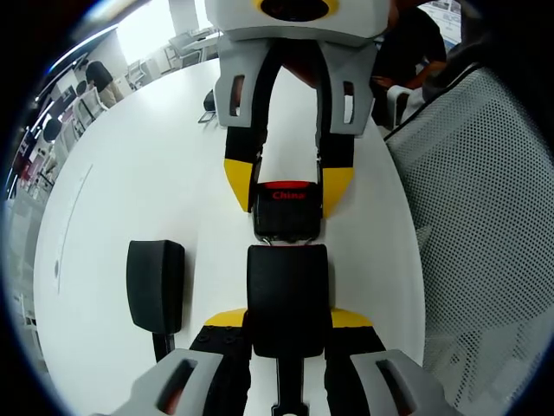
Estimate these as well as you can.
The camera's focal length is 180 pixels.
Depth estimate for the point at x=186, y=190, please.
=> I'd say 166 mm.
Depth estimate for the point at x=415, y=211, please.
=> I'd say 172 mm.
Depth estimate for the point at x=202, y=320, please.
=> I'd say 119 mm.
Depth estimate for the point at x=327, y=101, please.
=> I'd say 90 mm.
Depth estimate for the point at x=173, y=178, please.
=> I'd say 174 mm.
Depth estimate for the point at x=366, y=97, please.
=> I'd say 83 mm.
